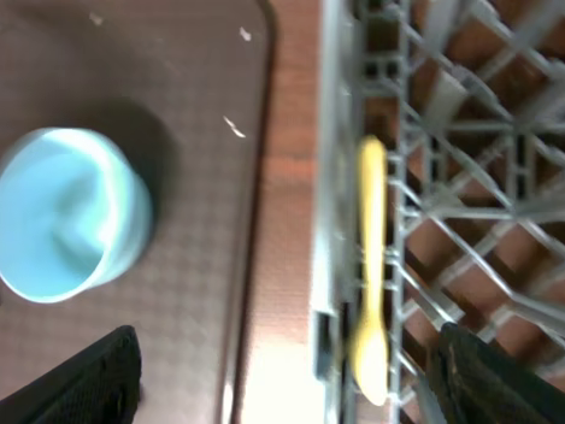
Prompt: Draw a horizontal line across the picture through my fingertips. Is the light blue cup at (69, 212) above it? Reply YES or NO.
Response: YES

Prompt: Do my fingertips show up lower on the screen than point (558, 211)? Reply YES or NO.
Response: YES

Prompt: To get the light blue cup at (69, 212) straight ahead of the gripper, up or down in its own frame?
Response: down

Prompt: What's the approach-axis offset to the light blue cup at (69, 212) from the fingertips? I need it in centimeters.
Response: 21.5 centimeters

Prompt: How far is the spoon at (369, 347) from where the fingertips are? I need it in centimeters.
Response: 14.7 centimeters

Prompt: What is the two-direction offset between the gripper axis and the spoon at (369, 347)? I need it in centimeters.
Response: right by 5.1 centimeters / down by 9.3 centimeters

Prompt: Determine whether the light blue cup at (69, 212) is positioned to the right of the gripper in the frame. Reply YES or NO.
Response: NO

